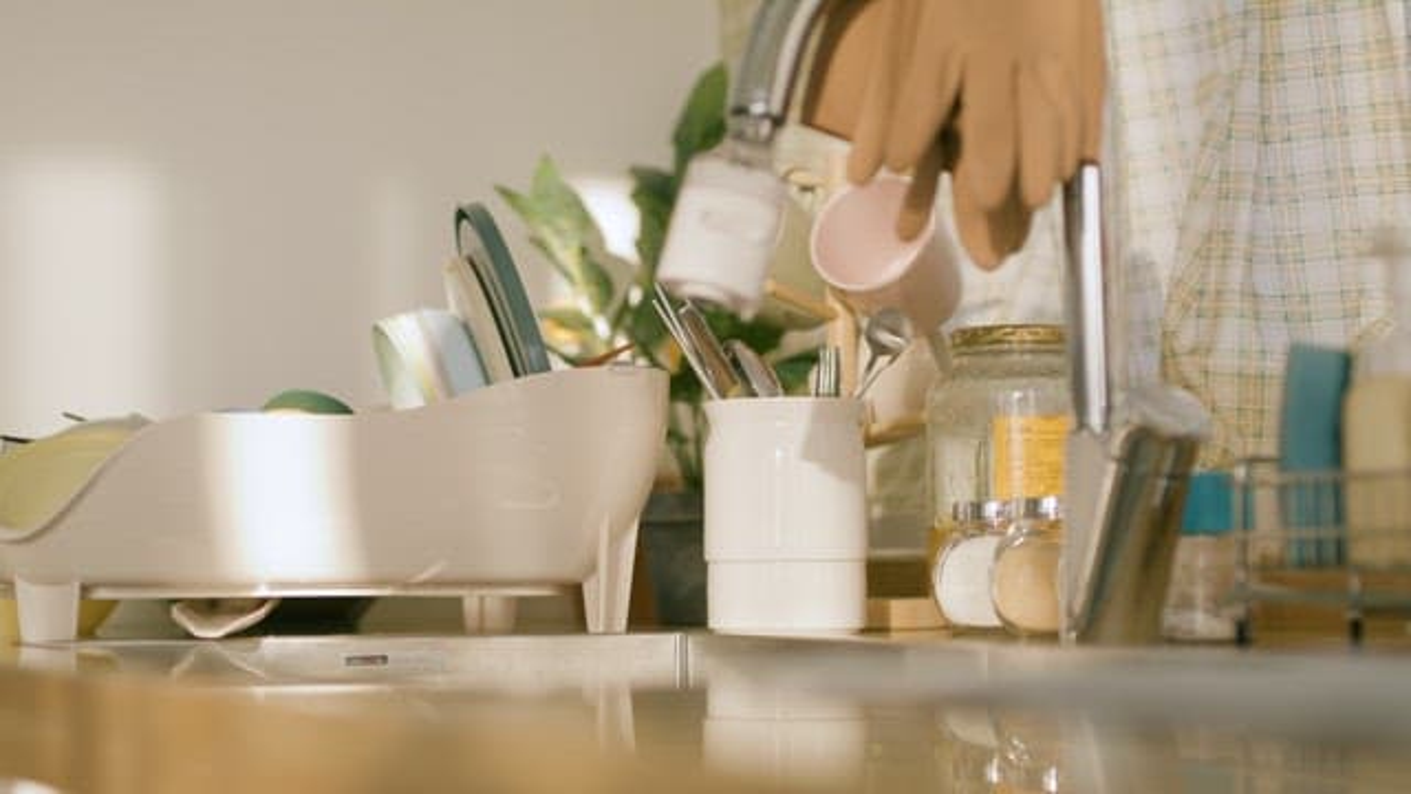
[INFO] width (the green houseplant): 1 foot.
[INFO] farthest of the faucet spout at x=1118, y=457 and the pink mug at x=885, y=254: The pink mug.
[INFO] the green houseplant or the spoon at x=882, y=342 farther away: The green houseplant.
